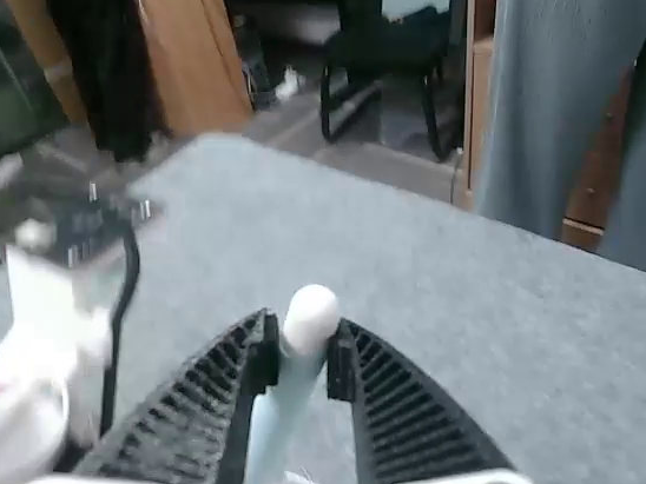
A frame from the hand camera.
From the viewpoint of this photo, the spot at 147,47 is 192.1 cm away.
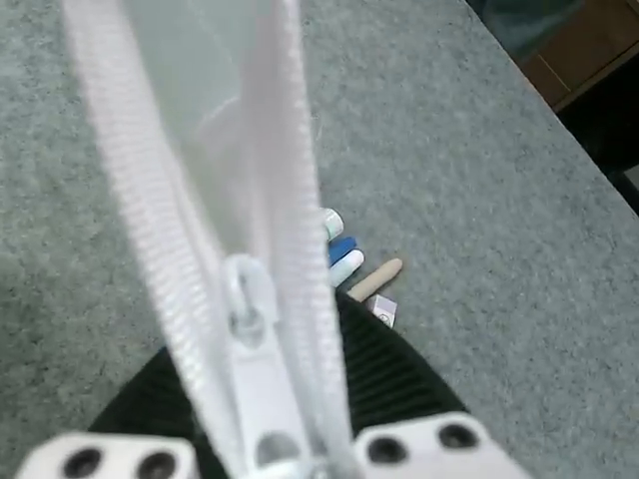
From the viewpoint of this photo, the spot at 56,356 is 22.5 cm away.
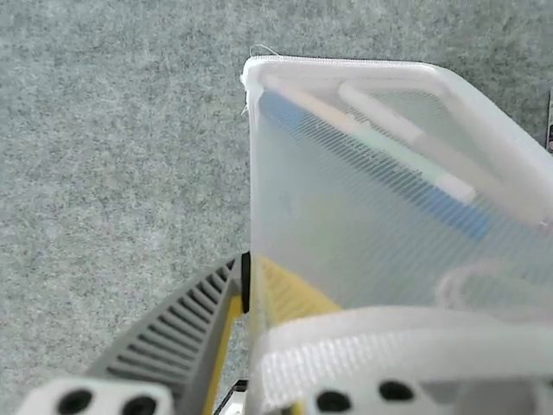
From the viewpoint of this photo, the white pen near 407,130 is 19.0 cm away.
